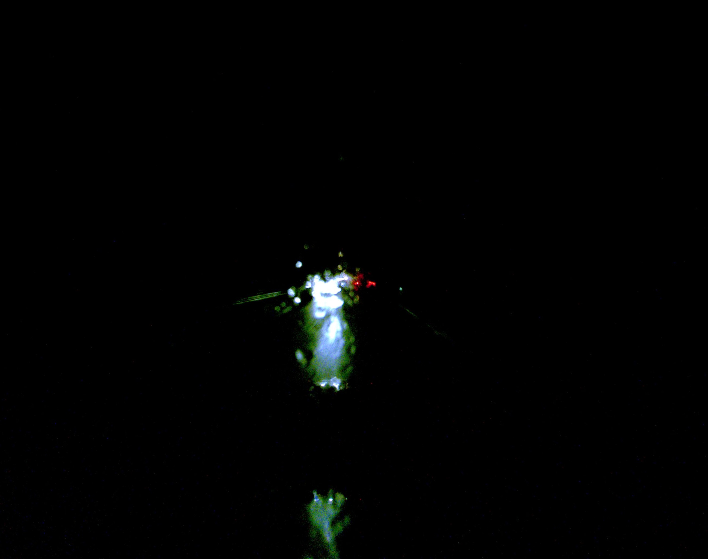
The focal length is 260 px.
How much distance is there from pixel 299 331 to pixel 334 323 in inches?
67.0

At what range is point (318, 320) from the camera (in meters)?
9.54

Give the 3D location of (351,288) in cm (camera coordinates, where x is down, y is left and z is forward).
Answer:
(121, 82, 3120)

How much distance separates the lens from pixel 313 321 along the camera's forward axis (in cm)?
921

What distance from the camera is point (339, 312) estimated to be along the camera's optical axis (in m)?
11.8

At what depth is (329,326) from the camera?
26.2 feet

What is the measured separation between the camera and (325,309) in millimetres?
12254

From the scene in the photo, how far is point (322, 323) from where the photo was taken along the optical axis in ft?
28.6

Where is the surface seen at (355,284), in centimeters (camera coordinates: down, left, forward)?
(81, 41, 3128)

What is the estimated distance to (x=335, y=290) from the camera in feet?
84.8

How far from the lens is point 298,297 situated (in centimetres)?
2270

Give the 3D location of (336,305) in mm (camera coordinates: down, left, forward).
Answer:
(1463, 1196, 14221)

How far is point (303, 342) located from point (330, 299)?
19.2 meters

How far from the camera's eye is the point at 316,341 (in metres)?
6.48
